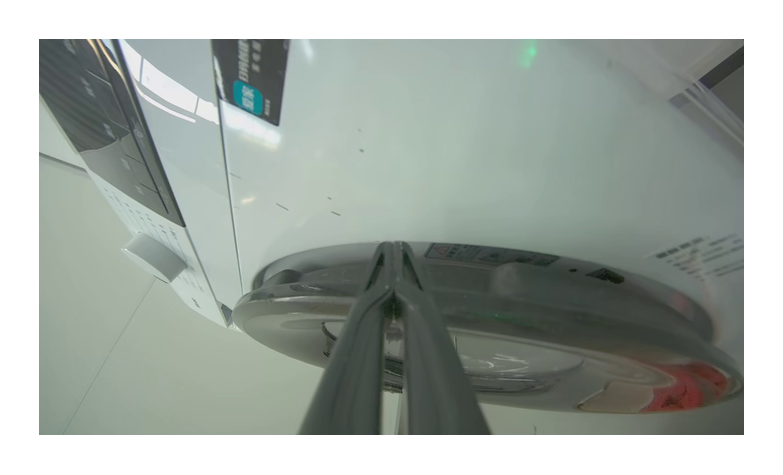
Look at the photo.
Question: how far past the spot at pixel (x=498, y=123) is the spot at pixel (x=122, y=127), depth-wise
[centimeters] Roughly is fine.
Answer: 4 centimeters

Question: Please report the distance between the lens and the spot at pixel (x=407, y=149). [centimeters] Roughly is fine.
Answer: 12 centimeters

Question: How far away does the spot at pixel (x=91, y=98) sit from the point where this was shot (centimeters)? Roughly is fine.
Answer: 13 centimeters

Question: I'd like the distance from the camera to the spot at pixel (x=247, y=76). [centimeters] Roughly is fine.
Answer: 10 centimeters

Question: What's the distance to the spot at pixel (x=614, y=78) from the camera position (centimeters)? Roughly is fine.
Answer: 9 centimeters

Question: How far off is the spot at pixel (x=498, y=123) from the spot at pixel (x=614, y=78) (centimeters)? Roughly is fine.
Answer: 4 centimeters

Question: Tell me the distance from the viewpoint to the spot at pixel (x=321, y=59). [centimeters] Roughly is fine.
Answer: 9 centimeters

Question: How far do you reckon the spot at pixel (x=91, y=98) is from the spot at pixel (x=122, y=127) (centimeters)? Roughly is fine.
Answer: 2 centimeters

